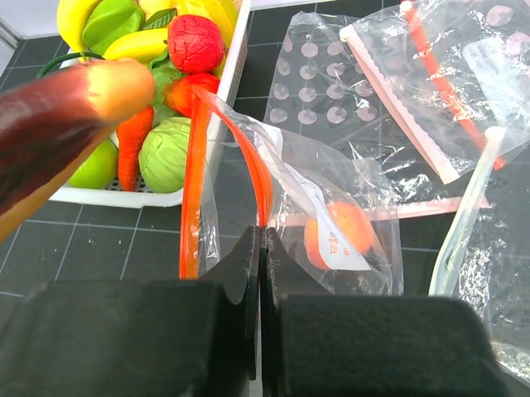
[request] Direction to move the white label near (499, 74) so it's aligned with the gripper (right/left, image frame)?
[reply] left
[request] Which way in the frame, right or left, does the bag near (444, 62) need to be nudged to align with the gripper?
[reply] left
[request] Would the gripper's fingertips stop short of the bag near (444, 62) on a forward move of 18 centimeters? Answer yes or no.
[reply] yes
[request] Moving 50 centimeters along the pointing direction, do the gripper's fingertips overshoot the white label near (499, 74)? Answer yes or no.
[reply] yes
